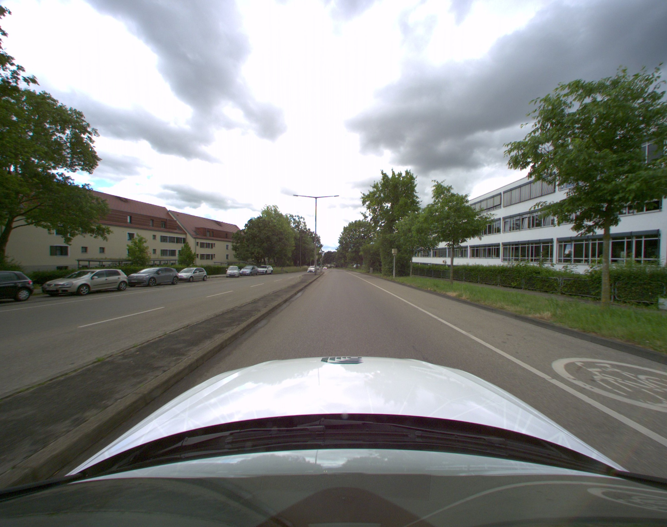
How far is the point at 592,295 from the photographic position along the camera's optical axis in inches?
464

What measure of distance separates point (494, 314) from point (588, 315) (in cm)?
208

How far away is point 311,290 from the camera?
50.7 ft

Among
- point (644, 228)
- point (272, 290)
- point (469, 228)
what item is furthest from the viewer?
point (644, 228)

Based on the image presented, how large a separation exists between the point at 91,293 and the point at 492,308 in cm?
2128

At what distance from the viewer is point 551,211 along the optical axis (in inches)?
285

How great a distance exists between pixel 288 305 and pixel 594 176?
9.53 m

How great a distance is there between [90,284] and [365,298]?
1617 cm

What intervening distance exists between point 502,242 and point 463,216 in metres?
28.5

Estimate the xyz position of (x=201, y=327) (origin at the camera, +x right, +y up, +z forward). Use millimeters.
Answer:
(-3170, -1506, 5802)

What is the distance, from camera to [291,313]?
7.98 m

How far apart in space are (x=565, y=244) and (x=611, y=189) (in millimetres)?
27647

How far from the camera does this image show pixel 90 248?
38.2 metres

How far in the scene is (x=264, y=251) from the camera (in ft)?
158

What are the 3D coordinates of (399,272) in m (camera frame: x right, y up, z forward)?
(6.74, -1.19, 27.43)

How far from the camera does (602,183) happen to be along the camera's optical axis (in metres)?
5.90

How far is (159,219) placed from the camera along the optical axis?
167ft

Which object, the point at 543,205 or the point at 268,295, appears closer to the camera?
the point at 543,205

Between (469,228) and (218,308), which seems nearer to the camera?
(218,308)

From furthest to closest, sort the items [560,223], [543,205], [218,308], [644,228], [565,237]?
[565,237] → [644,228] → [218,308] → [543,205] → [560,223]

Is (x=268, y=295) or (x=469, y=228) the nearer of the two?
(x=268, y=295)

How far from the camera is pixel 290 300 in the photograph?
10.8 meters

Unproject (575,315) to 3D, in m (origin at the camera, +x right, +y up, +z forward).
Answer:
(5.64, -1.25, 5.93)
